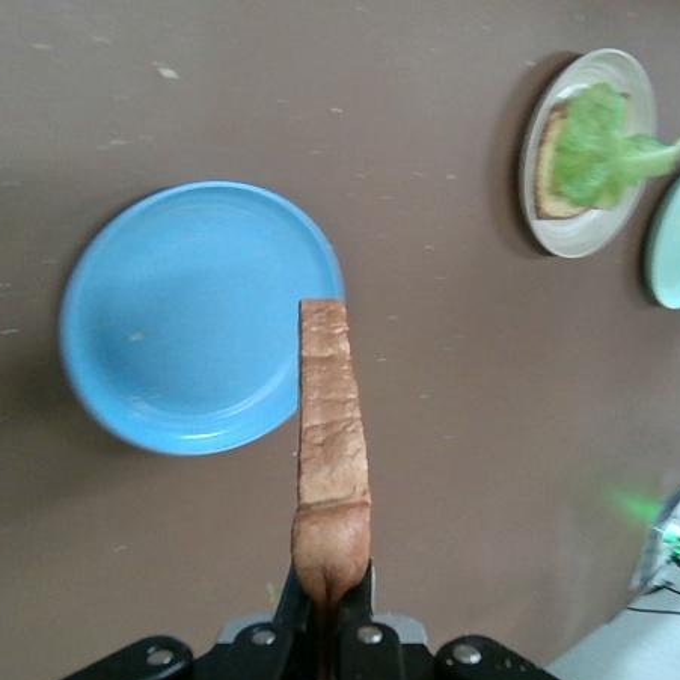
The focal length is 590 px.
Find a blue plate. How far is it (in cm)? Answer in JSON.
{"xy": [178, 315], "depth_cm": 40.6}
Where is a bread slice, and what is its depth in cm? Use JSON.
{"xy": [554, 207], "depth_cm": 57.7}
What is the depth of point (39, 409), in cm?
37.9
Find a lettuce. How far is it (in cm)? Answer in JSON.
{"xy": [597, 162], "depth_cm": 56.8}
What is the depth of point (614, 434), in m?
0.89
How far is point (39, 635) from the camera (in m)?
0.44
